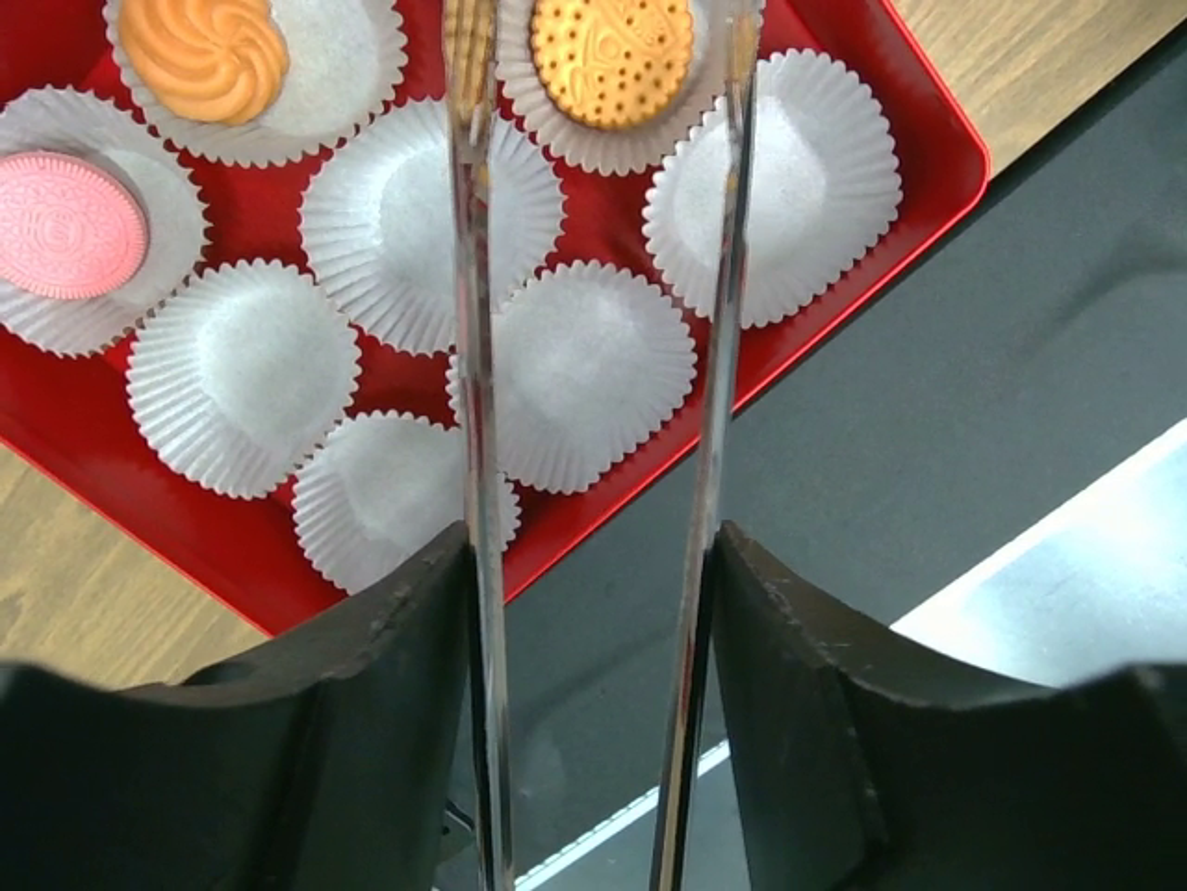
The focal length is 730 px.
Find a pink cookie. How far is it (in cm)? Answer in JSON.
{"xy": [71, 223], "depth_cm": 22.1}
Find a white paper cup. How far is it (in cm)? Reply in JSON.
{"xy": [245, 366], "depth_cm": 24.4}
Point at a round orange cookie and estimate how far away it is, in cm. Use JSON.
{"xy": [612, 56], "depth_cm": 21.5}
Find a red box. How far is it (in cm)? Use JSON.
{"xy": [63, 407], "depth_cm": 22.4}
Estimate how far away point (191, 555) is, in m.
0.22
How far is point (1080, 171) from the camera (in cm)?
24.3
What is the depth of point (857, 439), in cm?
27.6
